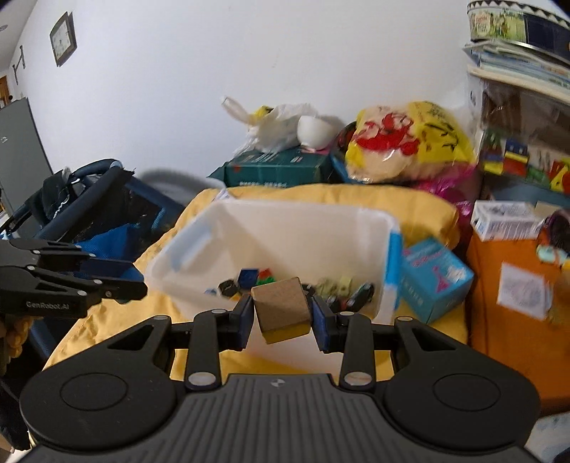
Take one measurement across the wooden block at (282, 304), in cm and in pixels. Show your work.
Actual span ≈ 3.1 cm
Opposite edges: (277, 281), (291, 338)
Span in pixels = √((291 − 277)² + (338 − 281)²) = 59 px
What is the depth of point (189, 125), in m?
0.87
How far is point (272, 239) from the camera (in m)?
0.40
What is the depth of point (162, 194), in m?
0.85
